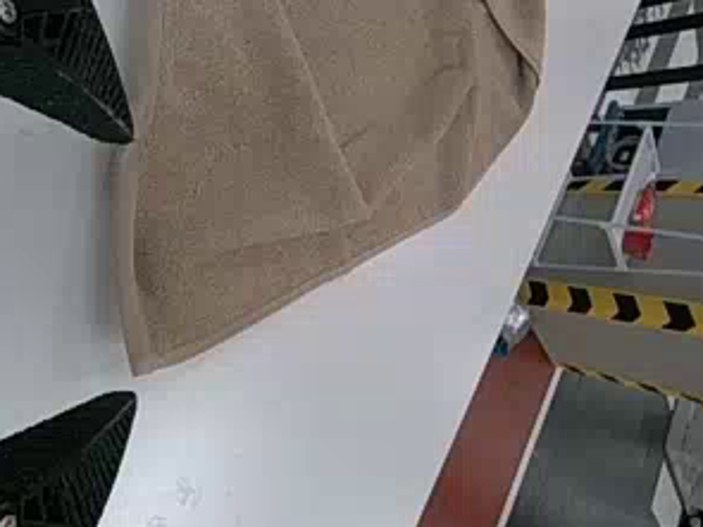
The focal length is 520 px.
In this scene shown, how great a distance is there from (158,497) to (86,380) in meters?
0.10

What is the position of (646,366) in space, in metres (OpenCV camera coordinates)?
(1.378, 0.479, 2.442)

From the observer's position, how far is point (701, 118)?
239.8 centimetres

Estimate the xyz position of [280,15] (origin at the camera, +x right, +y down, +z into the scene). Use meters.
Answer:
(-0.049, -0.168, 0.348)

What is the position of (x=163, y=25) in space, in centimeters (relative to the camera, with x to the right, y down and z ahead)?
(-11.1, -14.0, 30.0)

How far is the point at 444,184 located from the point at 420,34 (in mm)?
141

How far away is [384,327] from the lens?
49.2cm

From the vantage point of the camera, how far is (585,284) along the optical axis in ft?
7.50

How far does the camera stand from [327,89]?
40.1 cm

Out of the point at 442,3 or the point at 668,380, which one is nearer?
the point at 442,3

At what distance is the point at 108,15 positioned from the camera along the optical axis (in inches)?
11.26

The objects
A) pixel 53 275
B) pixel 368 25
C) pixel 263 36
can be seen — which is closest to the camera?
pixel 53 275

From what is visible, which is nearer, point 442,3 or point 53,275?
point 53,275

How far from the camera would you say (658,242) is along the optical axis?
2.21 metres

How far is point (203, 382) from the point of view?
1.151ft

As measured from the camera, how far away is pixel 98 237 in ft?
0.95

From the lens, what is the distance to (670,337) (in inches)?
83.50

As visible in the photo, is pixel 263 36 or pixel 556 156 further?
pixel 556 156

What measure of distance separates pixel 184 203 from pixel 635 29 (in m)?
2.57

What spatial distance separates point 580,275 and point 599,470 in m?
2.44

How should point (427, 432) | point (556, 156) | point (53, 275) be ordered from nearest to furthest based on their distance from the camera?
point (53, 275) < point (427, 432) < point (556, 156)

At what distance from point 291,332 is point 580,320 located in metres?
2.24

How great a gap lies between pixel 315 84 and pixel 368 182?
0.284 ft
